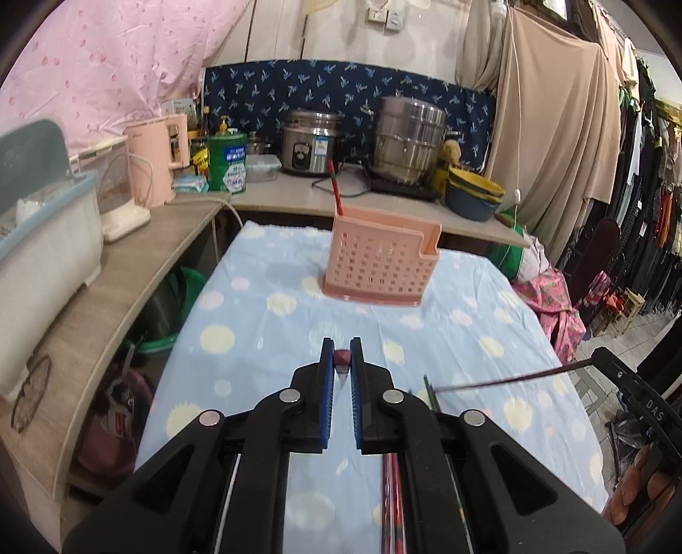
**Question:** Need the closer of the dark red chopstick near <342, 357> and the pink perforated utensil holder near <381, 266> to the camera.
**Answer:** dark red chopstick

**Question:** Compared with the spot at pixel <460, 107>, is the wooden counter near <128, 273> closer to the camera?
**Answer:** Yes.

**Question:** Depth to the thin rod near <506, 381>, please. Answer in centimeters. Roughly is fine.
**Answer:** 34

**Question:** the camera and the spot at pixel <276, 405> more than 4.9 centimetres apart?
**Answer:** Yes.

